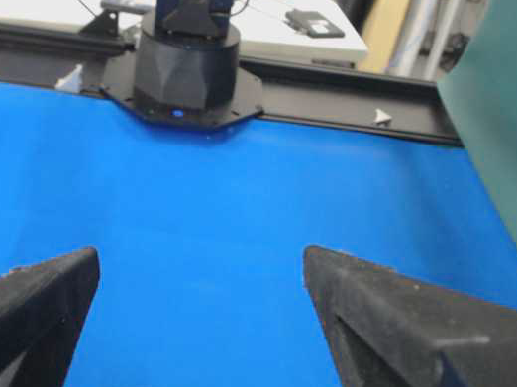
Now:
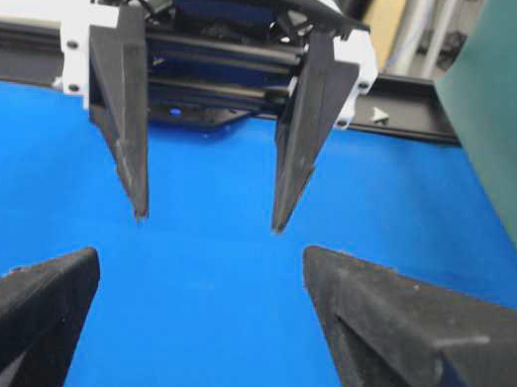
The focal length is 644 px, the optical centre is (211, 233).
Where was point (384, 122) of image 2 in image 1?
[387, 123]
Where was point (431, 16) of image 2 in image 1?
[433, 17]
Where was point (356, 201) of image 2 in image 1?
[357, 202]
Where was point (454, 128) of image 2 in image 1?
[456, 129]
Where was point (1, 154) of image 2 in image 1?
[4, 156]
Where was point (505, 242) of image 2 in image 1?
[507, 244]
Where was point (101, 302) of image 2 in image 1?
[103, 303]
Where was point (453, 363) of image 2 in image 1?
on the gripper
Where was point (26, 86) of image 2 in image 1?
[28, 87]
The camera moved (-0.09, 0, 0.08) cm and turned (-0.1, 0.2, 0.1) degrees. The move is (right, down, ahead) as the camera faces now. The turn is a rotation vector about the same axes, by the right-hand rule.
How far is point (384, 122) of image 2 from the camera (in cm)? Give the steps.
Match in image 1: (387, 123)
Lens distortion: small
With the camera's turn undone = (387, 123) rotated by (0.1, -0.2, -0.1) degrees = (384, 122)
Disparity in x = 384 - 384 = 0 px, too small to triangulate
Estimated depth ≈ 81.5 cm
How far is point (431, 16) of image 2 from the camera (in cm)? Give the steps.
Match in image 1: (433, 17)
Lens distortion: small
With the camera's turn undone = (433, 17) rotated by (0.1, -0.2, -0.1) degrees = (430, 16)
Disparity in x = 430 - 431 = -1 px, too small to triangulate
Estimated depth ≈ 236.2 cm
